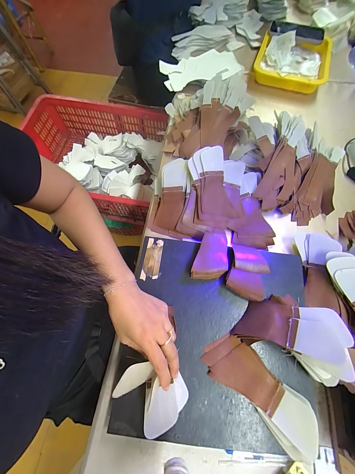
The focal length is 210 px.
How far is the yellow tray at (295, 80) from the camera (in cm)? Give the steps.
Opposite edges: (255, 59), (329, 69)
Actual size ≈ 22.5 cm
Size in pixels = sqrt((329 - 255)^2 + (69 - 59)^2) = 75 px
Distance from the camera = focal length * actual size / size in pixels = 210 * 22.5 / 75 = 63.0 cm
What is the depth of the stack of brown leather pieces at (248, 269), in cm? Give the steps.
Opposite edges: (254, 248), (244, 298)
Actual size ≈ 9.2 cm
Size in pixels = sqrt((254 - 244)^2 + (298 - 248)^2) = 51 px
Distance from the camera = focal length * actual size / size in pixels = 210 * 9.2 / 51 = 37.9 cm
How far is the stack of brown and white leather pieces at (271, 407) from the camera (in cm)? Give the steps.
Opposite edges: (207, 345), (317, 456)
Actual size ≈ 23.1 cm
Size in pixels = sqrt((317 - 207)^2 + (456 - 345)^2) = 156 px
Distance from the camera = focal length * actual size / size in pixels = 210 * 23.1 / 156 = 31.1 cm
